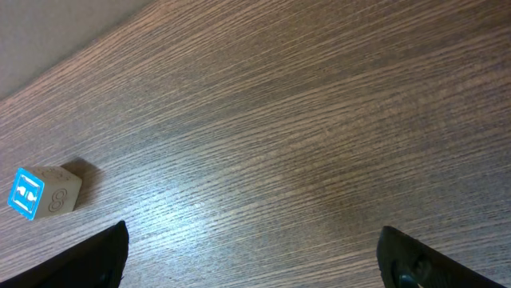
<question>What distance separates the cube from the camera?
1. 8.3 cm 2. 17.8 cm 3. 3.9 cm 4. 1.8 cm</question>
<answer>2</answer>
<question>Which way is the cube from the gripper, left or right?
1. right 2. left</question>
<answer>2</answer>
